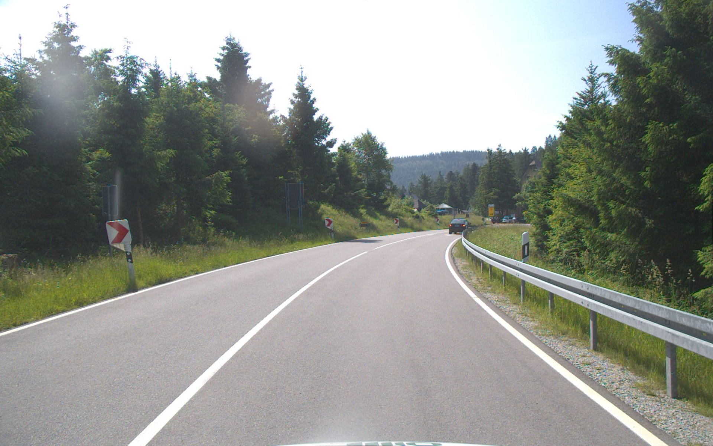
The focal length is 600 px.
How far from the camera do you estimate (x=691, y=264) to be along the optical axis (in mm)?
17419

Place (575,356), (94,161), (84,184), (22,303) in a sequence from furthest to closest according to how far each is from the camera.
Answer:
1. (94,161)
2. (84,184)
3. (22,303)
4. (575,356)

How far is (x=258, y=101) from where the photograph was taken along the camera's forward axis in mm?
47136

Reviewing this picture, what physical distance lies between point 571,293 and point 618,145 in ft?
46.0

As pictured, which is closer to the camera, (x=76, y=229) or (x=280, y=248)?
(x=76, y=229)

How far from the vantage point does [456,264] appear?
21.3 m

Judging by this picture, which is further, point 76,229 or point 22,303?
point 76,229

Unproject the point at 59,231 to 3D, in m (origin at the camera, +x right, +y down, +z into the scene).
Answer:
(-10.79, 0.40, 21.34)

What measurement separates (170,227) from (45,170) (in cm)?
912

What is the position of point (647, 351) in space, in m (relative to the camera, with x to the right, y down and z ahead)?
(3.25, 1.43, 6.83)

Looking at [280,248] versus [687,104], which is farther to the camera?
[280,248]

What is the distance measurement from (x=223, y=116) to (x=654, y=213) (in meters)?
25.9

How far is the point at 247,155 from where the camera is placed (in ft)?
134

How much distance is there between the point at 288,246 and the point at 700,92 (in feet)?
65.1

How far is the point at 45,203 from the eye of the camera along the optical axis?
2185 cm

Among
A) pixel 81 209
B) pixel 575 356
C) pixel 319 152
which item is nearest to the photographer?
pixel 575 356

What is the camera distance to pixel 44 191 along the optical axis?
69.2 feet

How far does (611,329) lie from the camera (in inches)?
311

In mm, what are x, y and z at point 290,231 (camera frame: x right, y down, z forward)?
(-4636, 740, 38753)

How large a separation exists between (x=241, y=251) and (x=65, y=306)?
38.6 ft

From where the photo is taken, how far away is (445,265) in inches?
789

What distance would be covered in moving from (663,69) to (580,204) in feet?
26.4

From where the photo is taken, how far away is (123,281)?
13.3m
